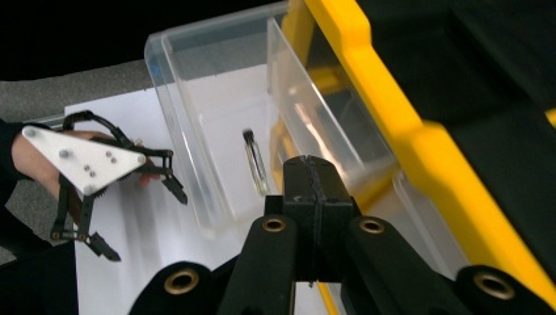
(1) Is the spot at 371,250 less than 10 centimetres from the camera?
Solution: yes
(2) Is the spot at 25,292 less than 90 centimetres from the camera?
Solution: yes
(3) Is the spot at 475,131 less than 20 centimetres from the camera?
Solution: yes
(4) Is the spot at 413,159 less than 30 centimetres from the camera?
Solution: yes
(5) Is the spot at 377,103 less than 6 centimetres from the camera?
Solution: no
